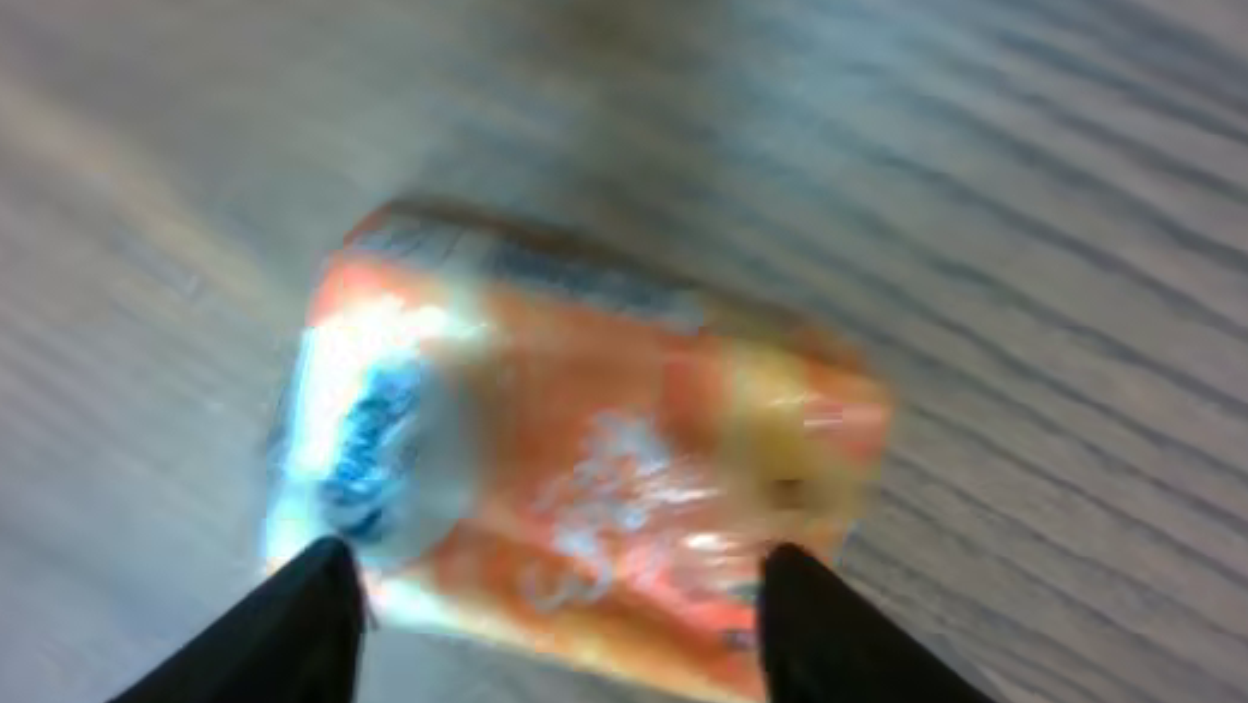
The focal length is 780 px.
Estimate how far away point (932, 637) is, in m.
0.132
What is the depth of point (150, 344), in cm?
13.0
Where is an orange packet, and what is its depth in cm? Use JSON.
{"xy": [574, 478], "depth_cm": 10.1}
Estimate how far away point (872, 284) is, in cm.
11.7
